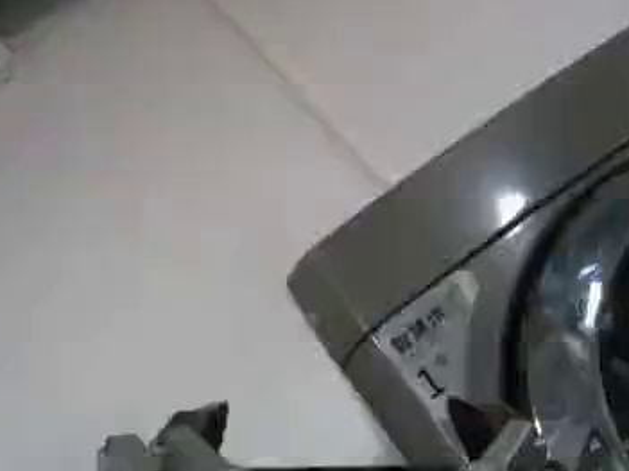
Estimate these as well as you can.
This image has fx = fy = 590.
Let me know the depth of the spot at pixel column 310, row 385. Roughly 137.6 cm
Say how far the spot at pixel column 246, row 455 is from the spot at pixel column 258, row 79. Roughly 124.5 cm
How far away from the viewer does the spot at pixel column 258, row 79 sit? Roughly 202.9 cm
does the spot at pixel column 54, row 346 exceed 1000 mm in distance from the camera Yes
